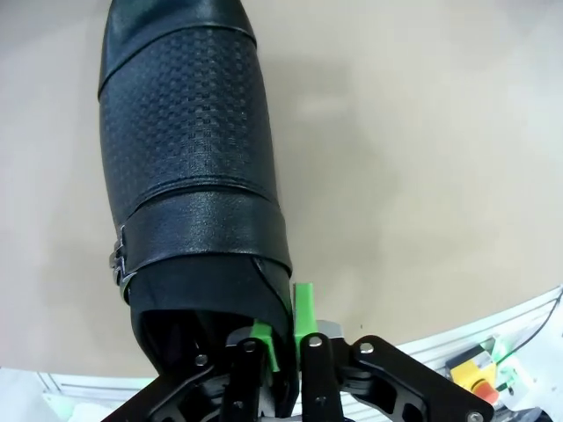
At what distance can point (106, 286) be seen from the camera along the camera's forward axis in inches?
7.88

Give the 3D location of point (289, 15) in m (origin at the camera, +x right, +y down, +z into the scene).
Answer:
(0.004, -0.113, 0.155)

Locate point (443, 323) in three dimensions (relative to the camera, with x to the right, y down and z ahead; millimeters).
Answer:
(139, 92, 242)

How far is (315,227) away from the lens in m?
0.200

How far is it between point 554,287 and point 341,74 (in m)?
0.321

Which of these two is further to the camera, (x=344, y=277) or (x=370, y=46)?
(x=344, y=277)

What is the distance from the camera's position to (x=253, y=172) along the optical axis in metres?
0.119

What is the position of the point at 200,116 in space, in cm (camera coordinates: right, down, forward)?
(-3.3, -3.9, 11.8)

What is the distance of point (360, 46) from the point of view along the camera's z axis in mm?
164

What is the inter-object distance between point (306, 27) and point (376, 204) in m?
0.116

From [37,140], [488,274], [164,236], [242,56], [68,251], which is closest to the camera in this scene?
[164,236]

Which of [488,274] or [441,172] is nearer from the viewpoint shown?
[441,172]

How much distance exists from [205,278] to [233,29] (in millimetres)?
107

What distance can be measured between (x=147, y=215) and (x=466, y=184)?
20.2 cm

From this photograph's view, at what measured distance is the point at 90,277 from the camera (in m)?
0.197

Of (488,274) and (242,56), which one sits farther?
(488,274)

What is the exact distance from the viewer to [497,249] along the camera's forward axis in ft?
0.730

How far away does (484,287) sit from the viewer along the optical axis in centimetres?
23.5

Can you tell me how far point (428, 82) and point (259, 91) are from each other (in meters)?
0.115

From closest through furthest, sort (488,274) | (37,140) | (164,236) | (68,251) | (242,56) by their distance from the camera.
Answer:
1. (164,236)
2. (242,56)
3. (37,140)
4. (68,251)
5. (488,274)

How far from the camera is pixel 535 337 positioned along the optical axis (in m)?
0.421

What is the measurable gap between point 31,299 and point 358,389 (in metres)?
0.255

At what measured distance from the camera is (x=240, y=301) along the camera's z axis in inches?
3.96
